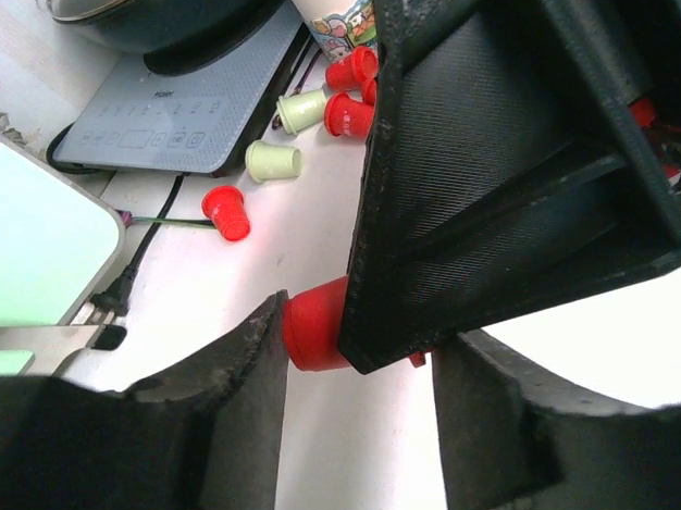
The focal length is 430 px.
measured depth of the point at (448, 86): 7.8 centimeters.
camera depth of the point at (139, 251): 40.6 centimeters.
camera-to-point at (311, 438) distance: 26.0 centimeters.
